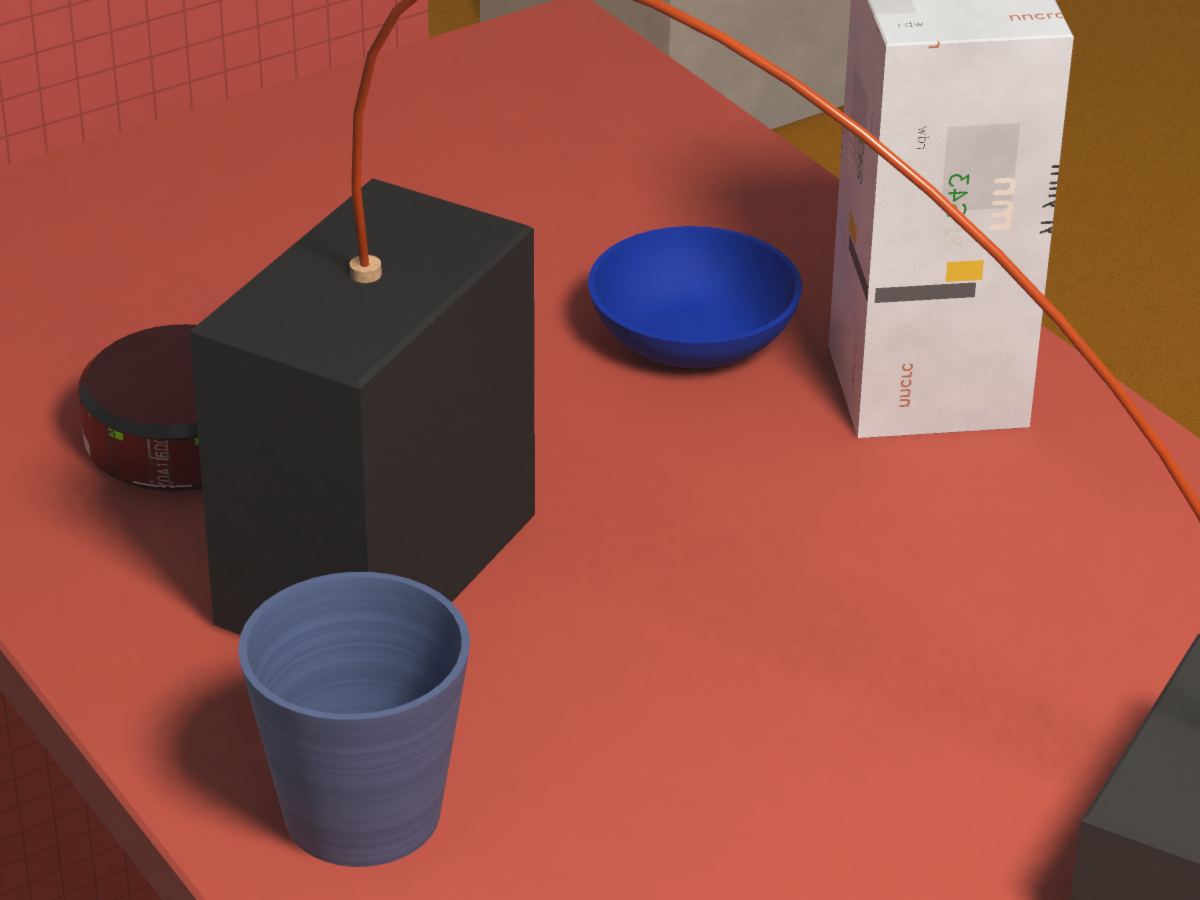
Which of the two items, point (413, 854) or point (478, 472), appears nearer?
point (413, 854)

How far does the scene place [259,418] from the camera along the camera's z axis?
3.851 ft

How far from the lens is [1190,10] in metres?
3.574

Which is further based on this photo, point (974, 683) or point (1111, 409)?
point (1111, 409)

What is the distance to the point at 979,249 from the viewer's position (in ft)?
4.304

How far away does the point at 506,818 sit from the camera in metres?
1.164

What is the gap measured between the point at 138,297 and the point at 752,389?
11.60 inches

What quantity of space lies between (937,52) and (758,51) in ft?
6.664

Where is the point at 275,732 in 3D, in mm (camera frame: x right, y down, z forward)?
(-116, 101, 1105)

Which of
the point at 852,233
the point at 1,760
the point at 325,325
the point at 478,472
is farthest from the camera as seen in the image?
the point at 1,760

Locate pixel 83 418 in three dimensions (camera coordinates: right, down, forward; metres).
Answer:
(-0.223, -0.014, 1.333)

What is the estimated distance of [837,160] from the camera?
329.3 cm

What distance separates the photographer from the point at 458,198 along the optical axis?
1.525 m

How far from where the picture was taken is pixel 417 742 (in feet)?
3.624

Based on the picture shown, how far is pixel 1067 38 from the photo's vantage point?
1.256 m

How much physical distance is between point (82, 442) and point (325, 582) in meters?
0.250

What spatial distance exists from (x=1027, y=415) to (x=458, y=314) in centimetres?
30.2
